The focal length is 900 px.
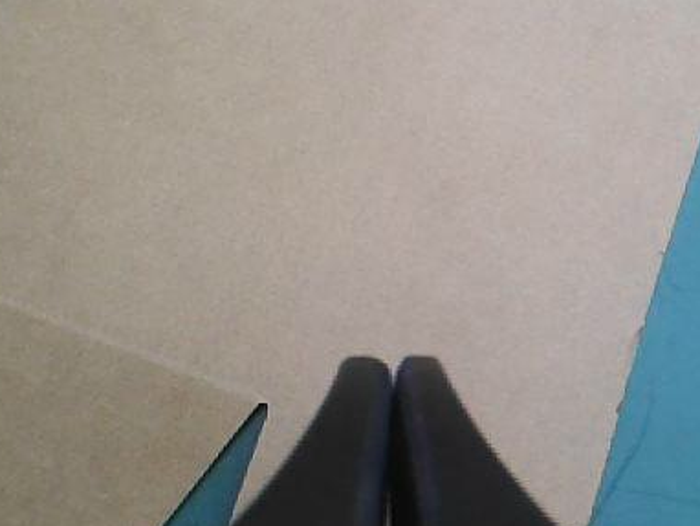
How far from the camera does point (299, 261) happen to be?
0.943 ft

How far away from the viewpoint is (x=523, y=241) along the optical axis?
0.287 m

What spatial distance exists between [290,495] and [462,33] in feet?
0.781

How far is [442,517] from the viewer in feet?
0.272

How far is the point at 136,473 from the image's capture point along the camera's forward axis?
0.278 meters

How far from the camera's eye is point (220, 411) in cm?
28.0

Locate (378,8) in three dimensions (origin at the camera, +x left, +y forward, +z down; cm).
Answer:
(-1.0, 30.1, -8.6)

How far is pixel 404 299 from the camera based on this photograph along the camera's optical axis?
0.934 feet

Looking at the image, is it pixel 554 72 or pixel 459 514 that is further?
pixel 554 72

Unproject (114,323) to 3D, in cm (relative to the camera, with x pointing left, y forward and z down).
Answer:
(7.2, 28.5, 1.8)

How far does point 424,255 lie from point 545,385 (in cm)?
5.4

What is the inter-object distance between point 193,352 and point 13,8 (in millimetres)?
132

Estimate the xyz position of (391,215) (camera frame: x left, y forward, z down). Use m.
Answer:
(-0.013, 0.289, -0.015)

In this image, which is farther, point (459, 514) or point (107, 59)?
point (107, 59)

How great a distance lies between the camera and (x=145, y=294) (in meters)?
0.286

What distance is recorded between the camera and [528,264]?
0.286 m

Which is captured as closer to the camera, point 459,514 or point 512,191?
point 459,514

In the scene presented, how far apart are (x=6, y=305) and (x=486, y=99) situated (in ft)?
0.542

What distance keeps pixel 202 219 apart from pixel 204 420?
62 millimetres

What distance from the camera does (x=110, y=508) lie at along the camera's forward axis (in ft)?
0.906

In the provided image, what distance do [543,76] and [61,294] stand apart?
6.68 inches
